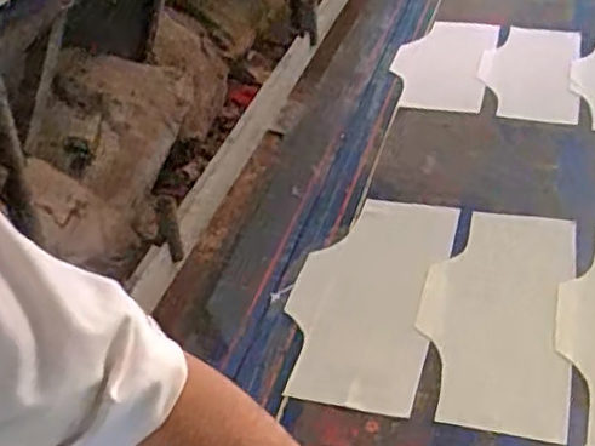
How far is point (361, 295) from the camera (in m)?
0.71
